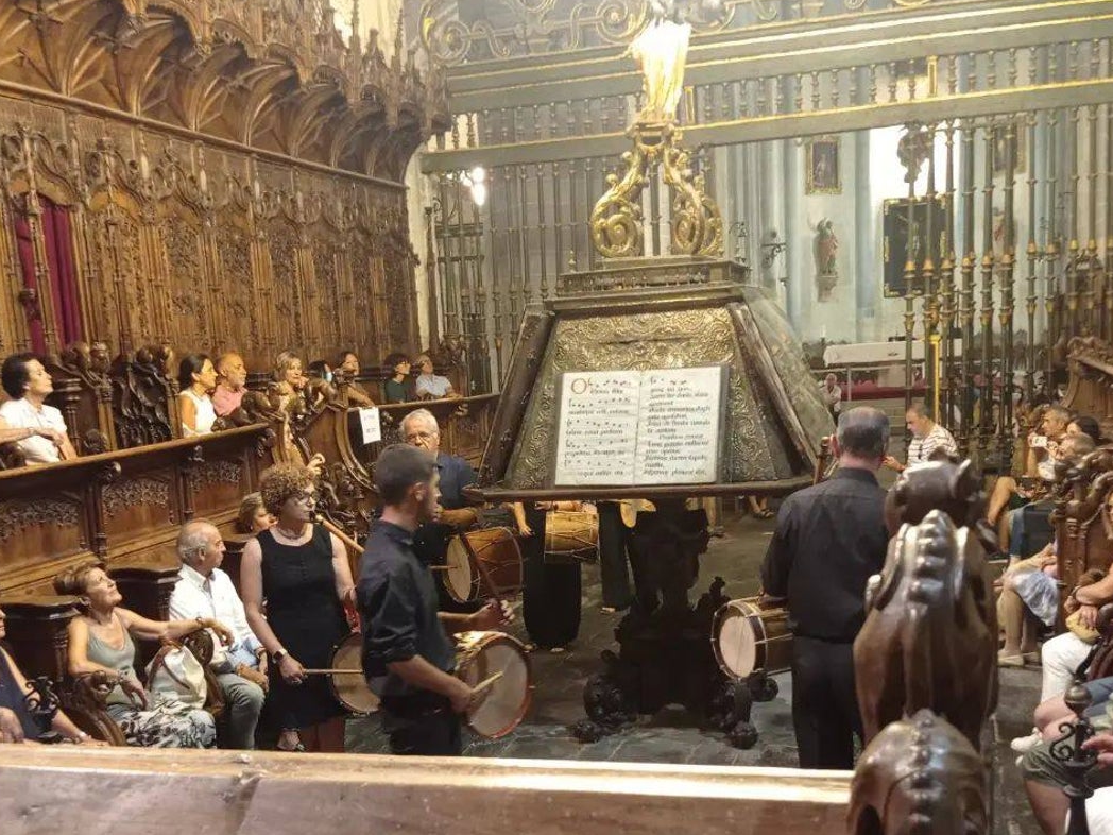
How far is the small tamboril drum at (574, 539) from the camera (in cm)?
543.4
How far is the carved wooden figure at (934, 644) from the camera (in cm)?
75.8
